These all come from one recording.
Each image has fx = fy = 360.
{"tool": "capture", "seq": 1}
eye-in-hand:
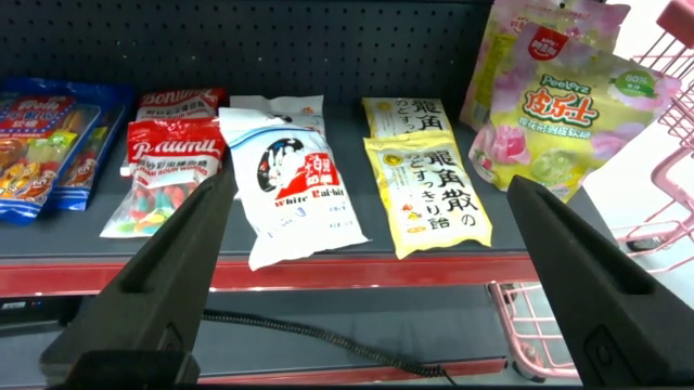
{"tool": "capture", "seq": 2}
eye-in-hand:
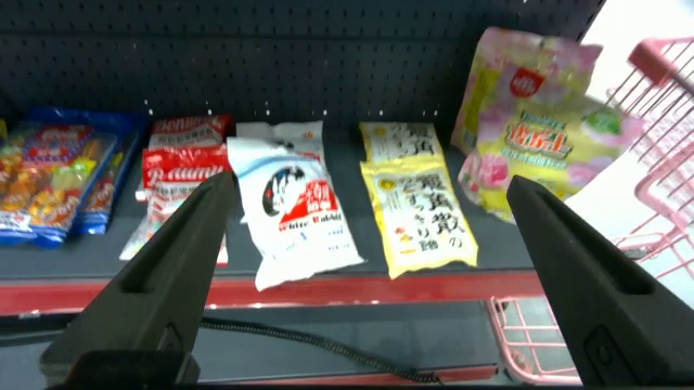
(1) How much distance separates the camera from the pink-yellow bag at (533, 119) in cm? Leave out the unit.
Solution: 43.6
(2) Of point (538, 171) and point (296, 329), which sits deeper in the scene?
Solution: point (296, 329)
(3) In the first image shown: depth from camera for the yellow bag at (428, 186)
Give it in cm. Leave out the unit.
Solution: 45.2
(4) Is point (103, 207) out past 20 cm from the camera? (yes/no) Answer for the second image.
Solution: yes
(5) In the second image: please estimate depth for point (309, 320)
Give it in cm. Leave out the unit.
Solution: 77.7
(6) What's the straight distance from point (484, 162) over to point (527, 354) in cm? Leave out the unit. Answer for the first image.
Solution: 46.5
